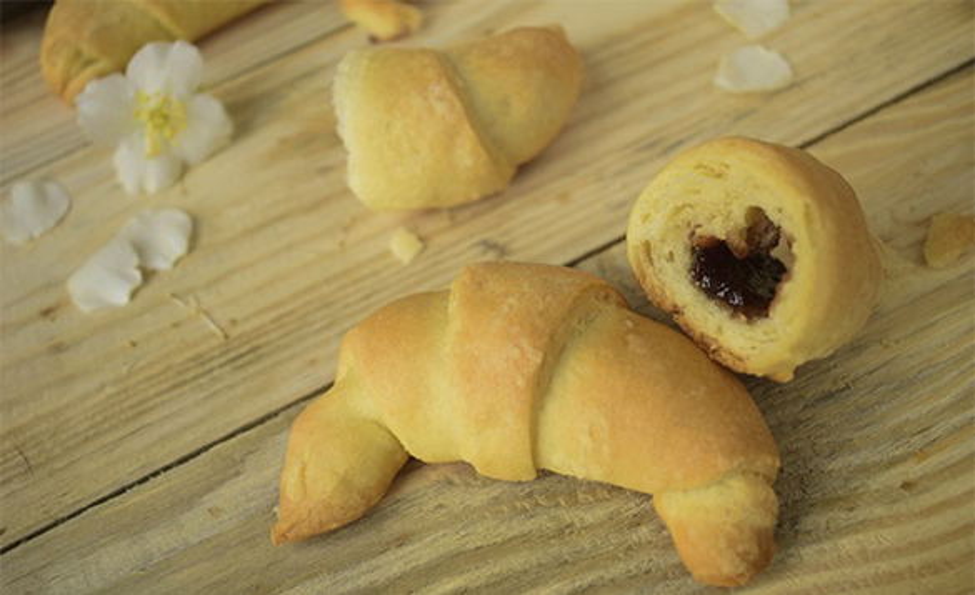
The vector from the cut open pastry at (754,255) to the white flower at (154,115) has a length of 17 centimetres.
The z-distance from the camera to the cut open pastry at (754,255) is 34 centimetres.
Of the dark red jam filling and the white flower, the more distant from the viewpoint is the white flower.
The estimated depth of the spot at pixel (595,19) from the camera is 43 centimetres.
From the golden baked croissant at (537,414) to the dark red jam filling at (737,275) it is 5 centimetres.
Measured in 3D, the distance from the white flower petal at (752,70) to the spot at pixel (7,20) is 21 centimetres.
